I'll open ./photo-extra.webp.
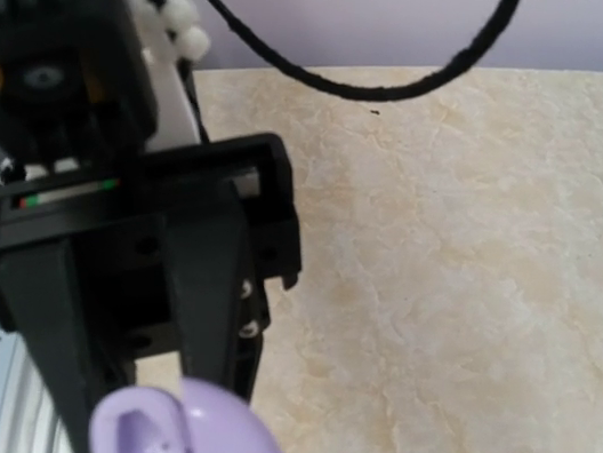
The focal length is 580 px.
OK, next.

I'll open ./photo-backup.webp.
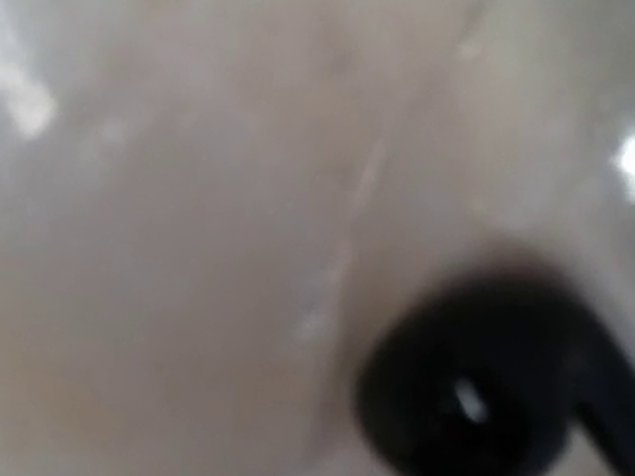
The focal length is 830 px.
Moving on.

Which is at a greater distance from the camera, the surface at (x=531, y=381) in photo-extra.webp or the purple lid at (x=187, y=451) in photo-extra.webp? The surface at (x=531, y=381) in photo-extra.webp
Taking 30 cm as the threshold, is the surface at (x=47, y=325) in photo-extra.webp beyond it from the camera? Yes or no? No
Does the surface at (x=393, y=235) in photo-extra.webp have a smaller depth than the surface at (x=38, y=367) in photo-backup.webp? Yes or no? No
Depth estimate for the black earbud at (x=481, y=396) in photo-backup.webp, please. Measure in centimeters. 6.1 cm
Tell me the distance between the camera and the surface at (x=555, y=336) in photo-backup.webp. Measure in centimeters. 6.2 cm
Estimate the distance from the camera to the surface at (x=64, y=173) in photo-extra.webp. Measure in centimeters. 16.0 cm
